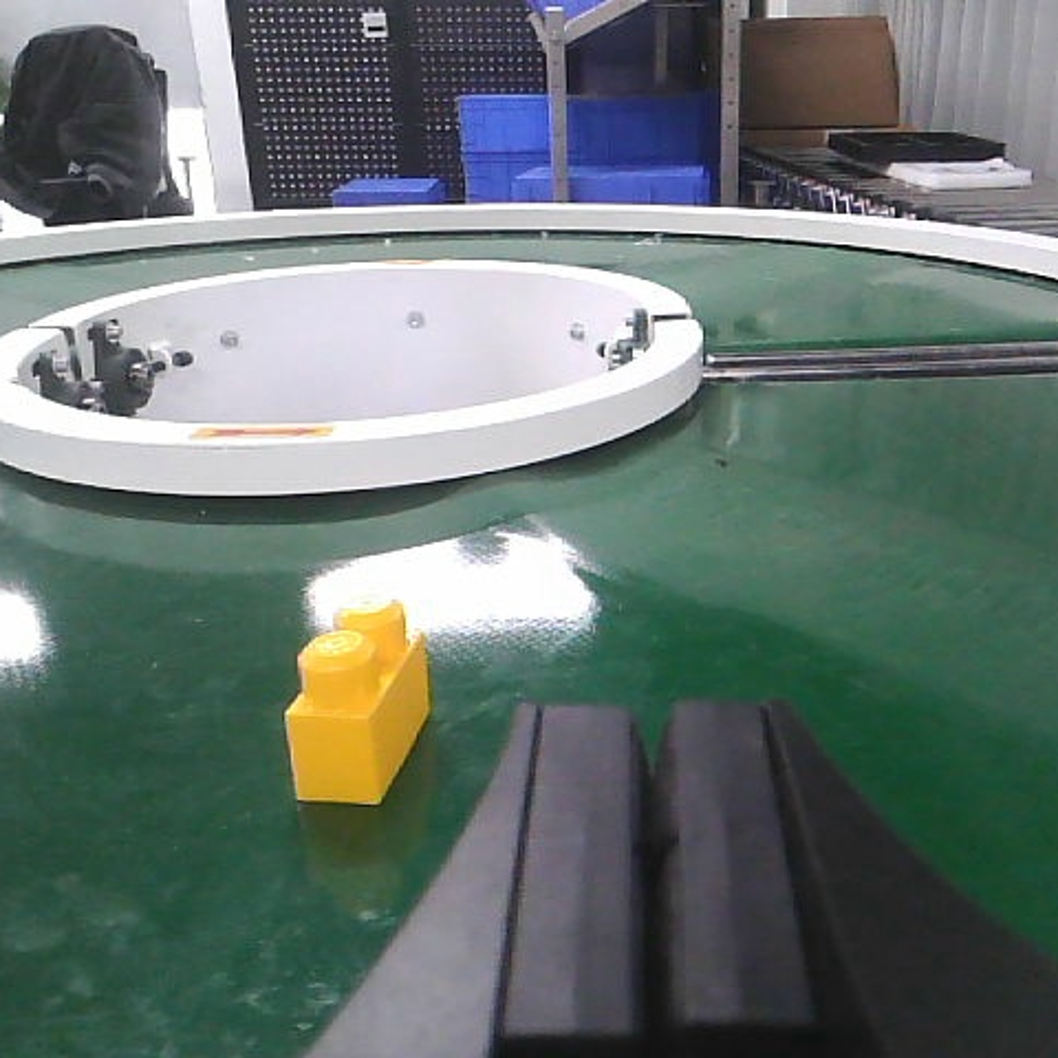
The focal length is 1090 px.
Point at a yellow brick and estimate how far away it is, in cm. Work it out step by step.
Pixel: (358, 706)
Opposite edges: (358, 609), (358, 803)
Span in the image = 803 - 609 = 194 px
Physical span ≈ 6.9 cm
Depth = focal length × physical span / span in the image = 1090 × 6.9 / 194 = 38.8 cm
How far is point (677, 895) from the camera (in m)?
0.100
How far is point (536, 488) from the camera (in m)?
0.678
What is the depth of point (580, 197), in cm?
259.2
